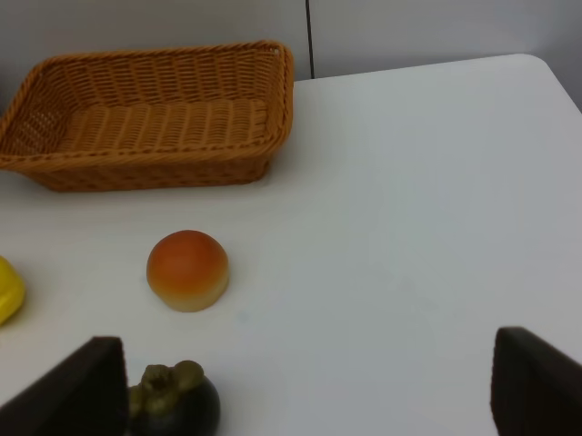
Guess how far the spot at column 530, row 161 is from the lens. 54.4 centimeters
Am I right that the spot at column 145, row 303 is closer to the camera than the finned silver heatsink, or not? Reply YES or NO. not in view
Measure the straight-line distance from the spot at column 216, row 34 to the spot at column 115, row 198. 25.9 centimeters
